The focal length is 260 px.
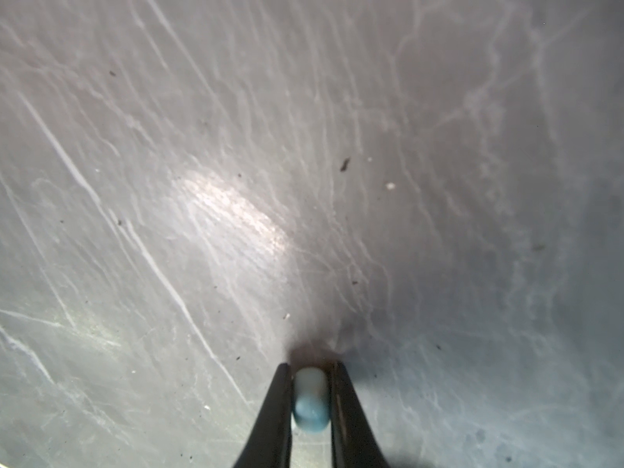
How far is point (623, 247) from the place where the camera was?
0.205 ft

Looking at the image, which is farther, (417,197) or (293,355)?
(293,355)

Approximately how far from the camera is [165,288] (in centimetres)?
9.4

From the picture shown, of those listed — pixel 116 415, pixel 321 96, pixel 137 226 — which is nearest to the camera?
pixel 321 96

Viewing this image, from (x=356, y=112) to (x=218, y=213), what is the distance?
0.046 m

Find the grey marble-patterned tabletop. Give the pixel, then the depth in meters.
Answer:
(230, 203), 0.075 meters

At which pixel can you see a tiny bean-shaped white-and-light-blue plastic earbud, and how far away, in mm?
(311, 399), 89 mm

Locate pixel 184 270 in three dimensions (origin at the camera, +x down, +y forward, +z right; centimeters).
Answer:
(1.2, 8.9, -4.3)

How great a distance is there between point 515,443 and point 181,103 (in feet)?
0.497

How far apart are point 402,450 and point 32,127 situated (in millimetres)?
167

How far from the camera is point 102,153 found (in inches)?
2.96

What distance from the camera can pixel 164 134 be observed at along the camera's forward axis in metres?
0.070

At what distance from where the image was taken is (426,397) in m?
0.095

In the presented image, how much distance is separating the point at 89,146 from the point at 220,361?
0.082 metres

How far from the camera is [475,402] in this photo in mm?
92

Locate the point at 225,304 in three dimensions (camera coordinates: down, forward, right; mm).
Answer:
(23, 92, -30)

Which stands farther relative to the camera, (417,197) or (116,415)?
(116,415)

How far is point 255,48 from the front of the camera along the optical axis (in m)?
0.058

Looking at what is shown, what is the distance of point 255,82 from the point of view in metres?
0.061
